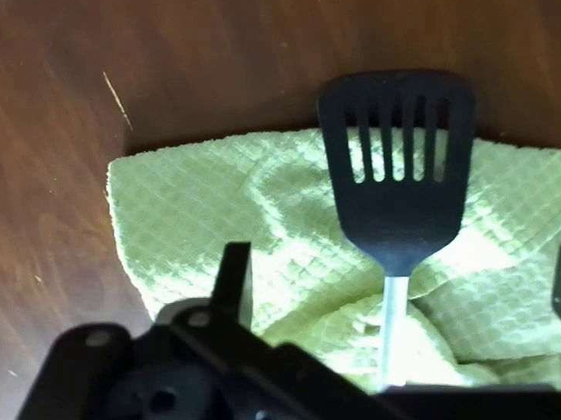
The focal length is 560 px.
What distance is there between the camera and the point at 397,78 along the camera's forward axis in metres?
0.300

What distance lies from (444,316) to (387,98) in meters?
0.146

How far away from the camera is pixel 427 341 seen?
343mm

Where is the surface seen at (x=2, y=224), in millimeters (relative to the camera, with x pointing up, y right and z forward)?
(-9, -180, 373)

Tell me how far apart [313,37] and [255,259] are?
129 millimetres

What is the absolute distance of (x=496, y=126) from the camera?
31.6cm

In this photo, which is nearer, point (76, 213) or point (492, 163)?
point (492, 163)

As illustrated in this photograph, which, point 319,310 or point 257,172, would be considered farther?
point 319,310

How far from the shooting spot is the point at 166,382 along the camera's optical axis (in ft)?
0.376

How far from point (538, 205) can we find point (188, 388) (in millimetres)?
253

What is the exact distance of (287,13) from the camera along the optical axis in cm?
30.0

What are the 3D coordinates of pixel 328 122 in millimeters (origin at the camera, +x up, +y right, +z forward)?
(48, 26, 305)

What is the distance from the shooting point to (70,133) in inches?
13.48

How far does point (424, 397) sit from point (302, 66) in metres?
0.244

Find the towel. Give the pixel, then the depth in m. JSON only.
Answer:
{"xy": [181, 217], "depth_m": 0.325}

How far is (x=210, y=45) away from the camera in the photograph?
0.312 m

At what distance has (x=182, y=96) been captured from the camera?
32.6 cm
